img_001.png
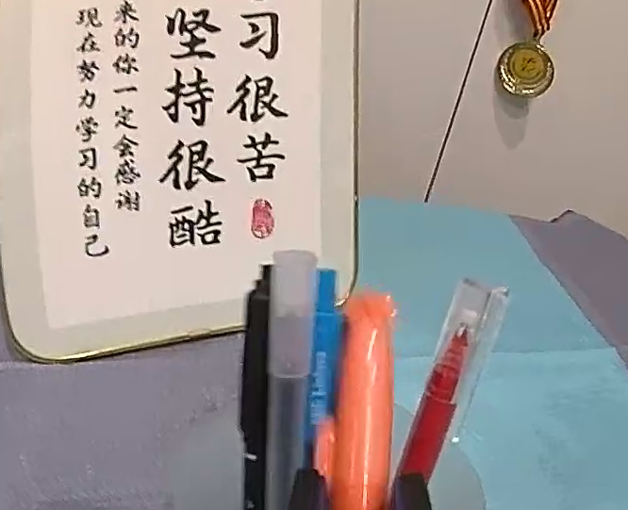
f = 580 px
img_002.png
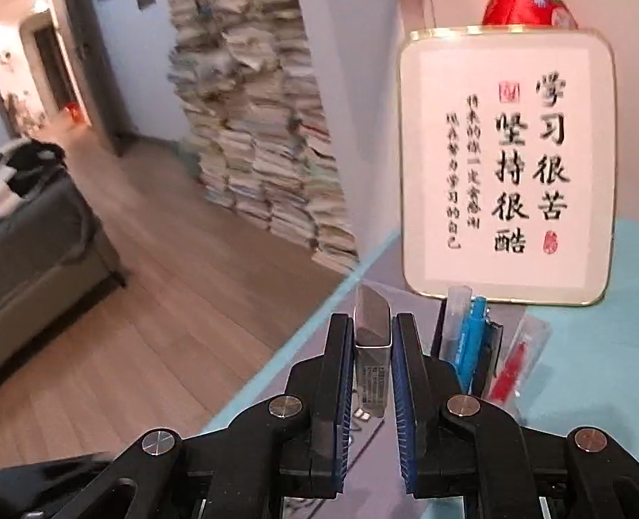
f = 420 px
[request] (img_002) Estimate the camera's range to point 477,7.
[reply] It's about 51.4 centimeters away.
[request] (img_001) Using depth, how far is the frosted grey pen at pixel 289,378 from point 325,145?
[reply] Somewhere around 20.5 centimeters.
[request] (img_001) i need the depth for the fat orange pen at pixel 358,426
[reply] The camera is 11.8 centimeters from the fat orange pen at pixel 358,426.
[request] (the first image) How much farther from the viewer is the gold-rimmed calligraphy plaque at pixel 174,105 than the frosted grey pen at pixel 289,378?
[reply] 14.4 centimeters, approximately.
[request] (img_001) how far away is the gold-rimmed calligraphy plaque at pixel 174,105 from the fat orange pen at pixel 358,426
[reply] Around 20.4 centimeters.
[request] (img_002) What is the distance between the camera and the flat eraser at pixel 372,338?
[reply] Looks like 11.7 centimeters.
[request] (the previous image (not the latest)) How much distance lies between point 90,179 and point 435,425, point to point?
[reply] Around 19.7 centimeters.
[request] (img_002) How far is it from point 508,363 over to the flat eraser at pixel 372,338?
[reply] Around 10.7 centimeters.
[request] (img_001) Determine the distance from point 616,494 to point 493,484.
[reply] Around 7.4 centimeters.
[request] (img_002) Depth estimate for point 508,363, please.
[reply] Its depth is about 18.6 centimeters.
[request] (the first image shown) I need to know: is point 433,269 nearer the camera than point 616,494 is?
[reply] no
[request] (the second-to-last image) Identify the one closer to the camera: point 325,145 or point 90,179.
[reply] Point 90,179 is the nearer one.
